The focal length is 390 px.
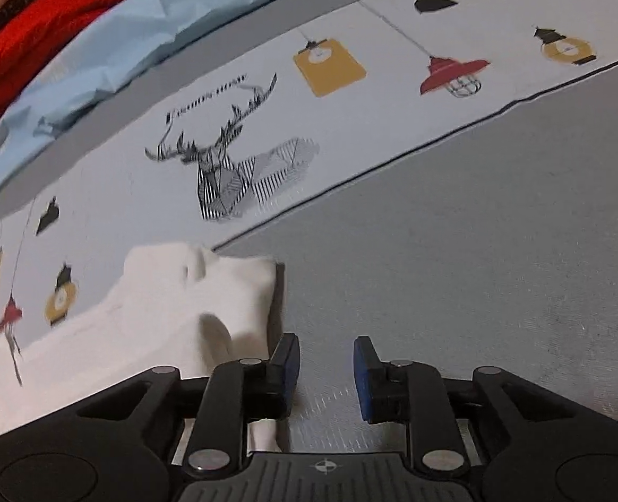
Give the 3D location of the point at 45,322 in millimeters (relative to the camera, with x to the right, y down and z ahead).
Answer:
(-306, 82, 384)

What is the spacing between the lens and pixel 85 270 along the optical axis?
396 mm

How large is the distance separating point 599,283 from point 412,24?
36.2 centimetres

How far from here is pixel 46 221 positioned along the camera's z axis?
0.501 m

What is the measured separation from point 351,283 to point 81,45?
722 millimetres

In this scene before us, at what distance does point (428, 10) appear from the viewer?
0.416 metres

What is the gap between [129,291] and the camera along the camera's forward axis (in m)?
0.337

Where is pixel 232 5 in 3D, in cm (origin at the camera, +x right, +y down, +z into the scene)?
(-13.5, -42.0, 58.2)

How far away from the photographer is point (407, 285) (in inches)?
9.89

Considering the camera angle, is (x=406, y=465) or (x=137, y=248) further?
(x=137, y=248)

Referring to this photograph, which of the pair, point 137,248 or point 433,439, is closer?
point 433,439

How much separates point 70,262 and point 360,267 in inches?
13.91

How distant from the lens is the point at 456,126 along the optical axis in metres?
0.304

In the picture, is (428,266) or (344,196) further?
(344,196)

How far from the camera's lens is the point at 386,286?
25.6 centimetres

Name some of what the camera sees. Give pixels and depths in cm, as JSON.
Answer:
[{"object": "red knit", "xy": [34, 35], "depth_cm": 57.1}, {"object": "light blue sheet", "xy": [129, 35], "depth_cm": 60.3}]

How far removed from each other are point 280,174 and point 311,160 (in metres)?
0.031

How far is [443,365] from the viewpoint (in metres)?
0.216
